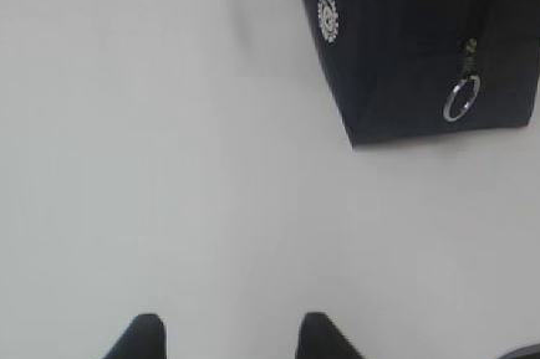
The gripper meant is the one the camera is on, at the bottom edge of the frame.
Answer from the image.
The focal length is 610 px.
- From the tips of the fingers, how far forward along the approach axis is the small round white logo? Answer in cm.
= 24.3
- Relative to the claw's center line in the wrist camera, how far up or down is the small round white logo? Answer in cm. Count down as positive.
= -4.5
- Looking at the image, does the small round white logo sit to the right of the end effector?
= Yes
